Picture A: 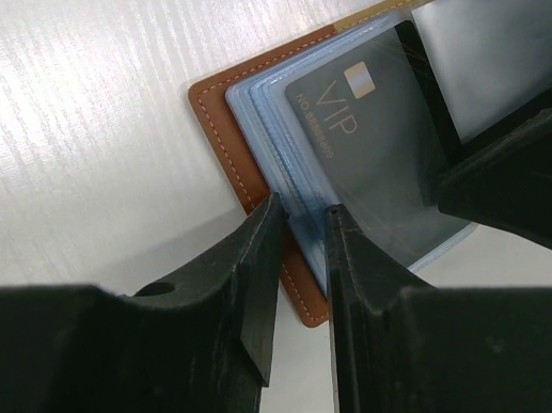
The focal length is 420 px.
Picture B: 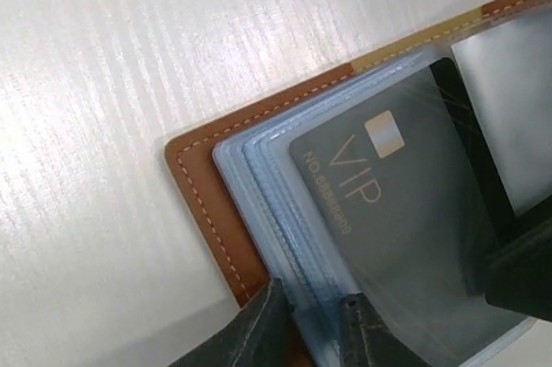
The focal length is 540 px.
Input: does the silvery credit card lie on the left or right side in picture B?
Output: right
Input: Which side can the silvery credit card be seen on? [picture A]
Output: right
